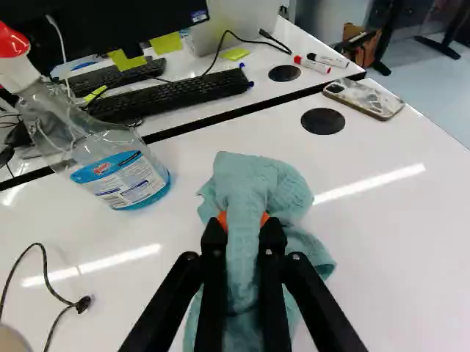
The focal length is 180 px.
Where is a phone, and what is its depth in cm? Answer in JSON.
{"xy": [365, 99], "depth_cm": 38.3}
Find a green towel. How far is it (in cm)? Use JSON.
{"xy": [253, 184], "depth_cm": 14.7}
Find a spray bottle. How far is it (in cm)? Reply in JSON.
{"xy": [118, 150], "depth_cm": 22.8}
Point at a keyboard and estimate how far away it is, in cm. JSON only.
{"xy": [170, 89], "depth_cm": 46.6}
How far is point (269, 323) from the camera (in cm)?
8.5
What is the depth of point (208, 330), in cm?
8.3
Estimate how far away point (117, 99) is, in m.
0.47
